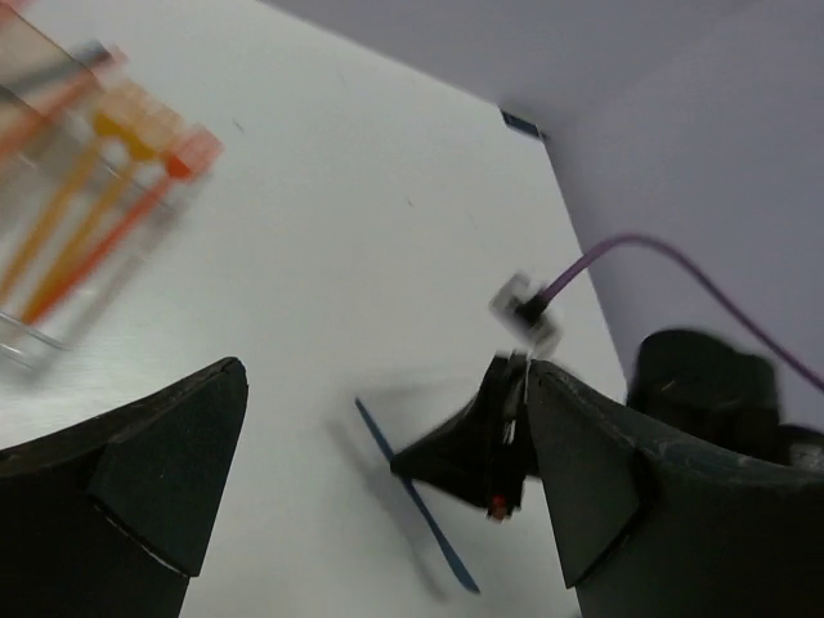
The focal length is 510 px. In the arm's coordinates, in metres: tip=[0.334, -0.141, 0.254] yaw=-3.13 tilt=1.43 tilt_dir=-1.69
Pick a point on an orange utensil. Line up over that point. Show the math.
Orange utensil: at (196, 153)
Spot straight below the gripper: (131, 478)
Offset right in the picture ≈ -0.029 m (as if seen from straight overhead; perspective puts the point's pixel right of the landing spot)
Offset up in the picture ≈ 0.202 m
Picture right, in the arm's axes = (cos(yaw), sin(yaw)) = (cos(-3.13), sin(-3.13)) = (-1.000, -0.012)
Picture up, in the arm's axes = (-sin(yaw), cos(yaw)) = (0.012, -1.000)
Move = offset right · picture right + offset up · picture up = -0.029 · (-1.000, -0.012) + 0.202 · (0.012, -1.000) = (0.031, -0.202) m
New position = tip + move = (0.334, -0.141) + (0.031, -0.202) = (0.365, -0.343) m
Distance to move = √(0.031² + (-0.202)²) = 0.204 m
Lined up before the move (within 0.02 m)? 0.204 ≥ 0.02, so no
